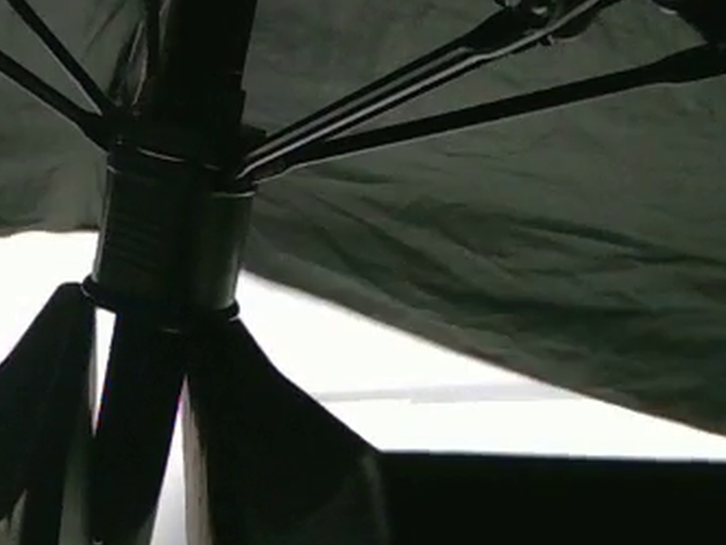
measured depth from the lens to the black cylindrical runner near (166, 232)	5.0 in
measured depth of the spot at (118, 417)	5.1 in
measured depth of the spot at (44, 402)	3.6 in
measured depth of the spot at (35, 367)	4.0 in
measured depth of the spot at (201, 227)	5.0 in
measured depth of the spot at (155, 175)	4.9 in
